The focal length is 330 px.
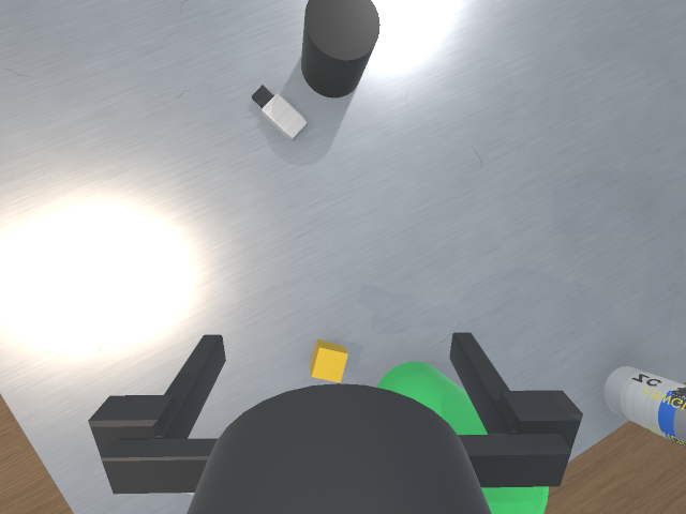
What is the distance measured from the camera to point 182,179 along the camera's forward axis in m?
0.236

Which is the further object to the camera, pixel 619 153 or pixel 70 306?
pixel 619 153

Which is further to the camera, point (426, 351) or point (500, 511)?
point (426, 351)

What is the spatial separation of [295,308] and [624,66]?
1.192ft

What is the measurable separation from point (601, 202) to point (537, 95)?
112 mm

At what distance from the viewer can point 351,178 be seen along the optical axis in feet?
0.843

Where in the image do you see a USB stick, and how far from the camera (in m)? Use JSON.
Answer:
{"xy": [280, 112], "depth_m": 0.238}

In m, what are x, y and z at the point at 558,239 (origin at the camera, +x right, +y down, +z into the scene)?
(0.190, -0.016, 0.289)

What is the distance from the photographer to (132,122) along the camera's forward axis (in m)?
0.230

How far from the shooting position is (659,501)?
3.787 feet

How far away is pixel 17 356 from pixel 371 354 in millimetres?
244

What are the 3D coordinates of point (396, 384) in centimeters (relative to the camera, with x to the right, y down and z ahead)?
(3.9, 9.4, 24.1)

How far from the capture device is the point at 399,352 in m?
0.266

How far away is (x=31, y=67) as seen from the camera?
219 mm

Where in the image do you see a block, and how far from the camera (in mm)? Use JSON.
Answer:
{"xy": [328, 361], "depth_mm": 234}

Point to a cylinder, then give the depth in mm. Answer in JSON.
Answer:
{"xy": [338, 44], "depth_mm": 203}

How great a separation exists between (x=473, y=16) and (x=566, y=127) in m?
0.124

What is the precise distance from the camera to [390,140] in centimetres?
26.2

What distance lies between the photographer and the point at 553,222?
288 millimetres

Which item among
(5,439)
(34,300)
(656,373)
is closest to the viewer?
(34,300)
